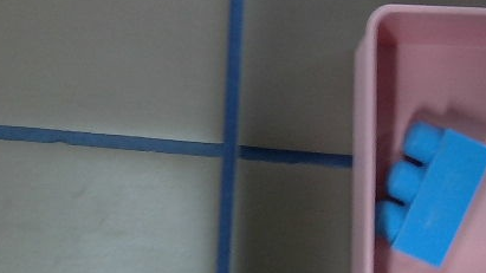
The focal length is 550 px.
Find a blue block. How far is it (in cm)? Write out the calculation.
Location: (432, 187)
Endpoints: (401, 251), (455, 132)
Span in pixels = sqrt((455 - 401)^2 + (251 - 132)^2) = 131 px
Real span: about 9.3 cm
Depth = focal length * real span / span in pixels = 550 * 9.3 / 131 = 39.0 cm
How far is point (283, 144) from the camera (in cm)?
40.9
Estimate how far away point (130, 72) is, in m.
0.398
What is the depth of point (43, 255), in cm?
40.7
